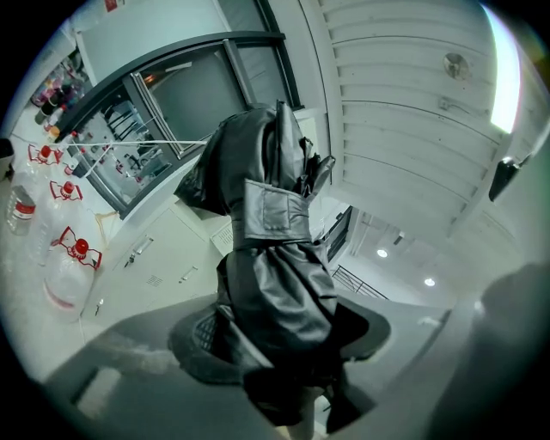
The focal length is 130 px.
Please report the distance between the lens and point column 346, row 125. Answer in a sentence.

The camera's distance to point column 346, row 125 comes out to 51 inches.

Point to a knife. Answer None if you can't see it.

None

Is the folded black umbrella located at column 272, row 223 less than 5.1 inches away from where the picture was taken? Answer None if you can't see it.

Yes.

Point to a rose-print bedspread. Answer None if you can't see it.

None

